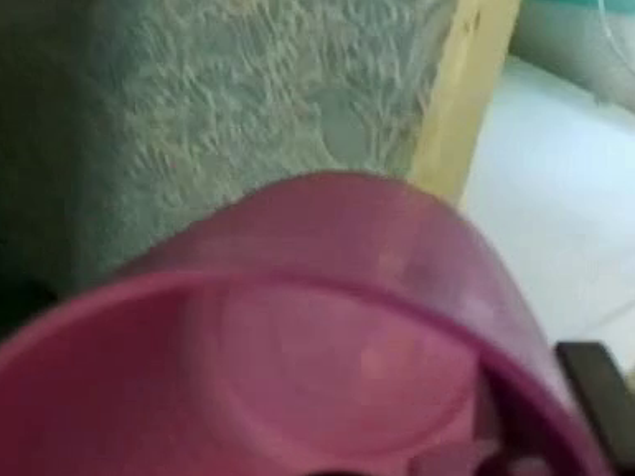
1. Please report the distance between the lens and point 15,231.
Estimated at 579 mm.
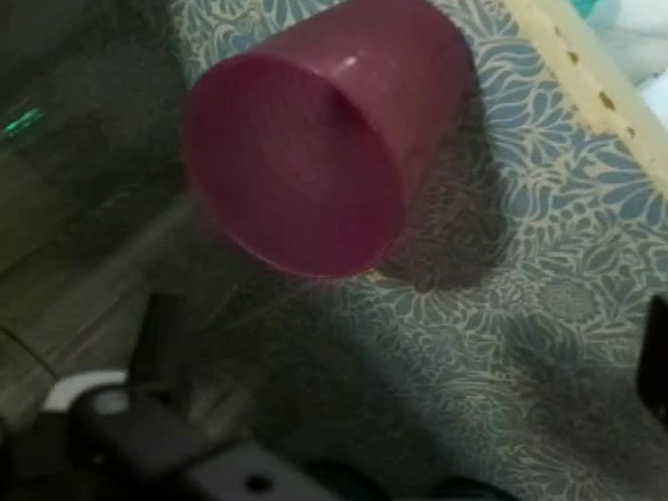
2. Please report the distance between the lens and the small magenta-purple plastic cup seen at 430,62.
Estimated at 266 mm.
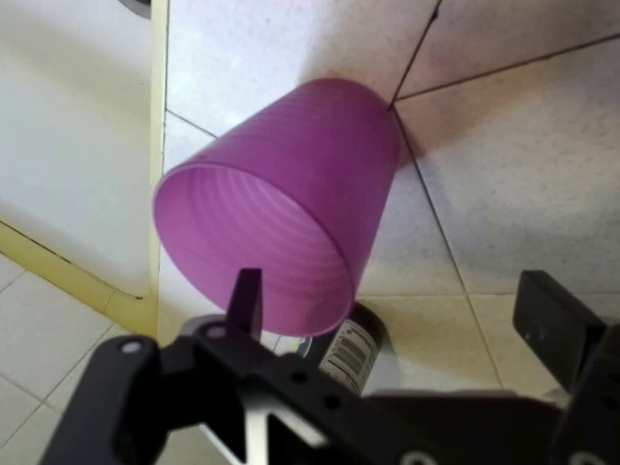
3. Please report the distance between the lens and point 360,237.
Estimated at 147 mm.
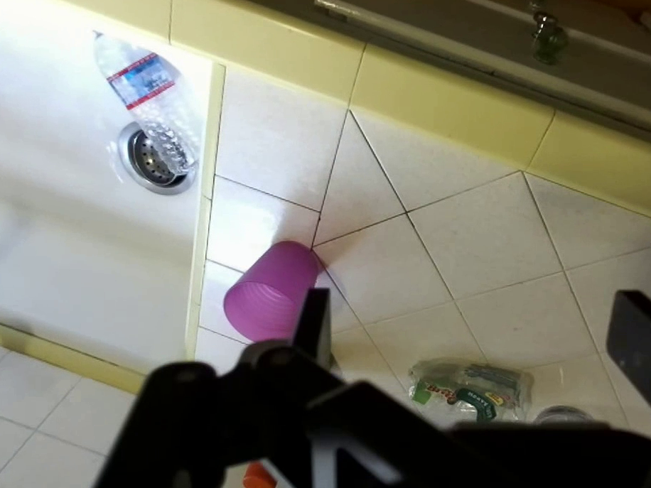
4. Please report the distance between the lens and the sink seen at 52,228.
Estimated at 861 mm.
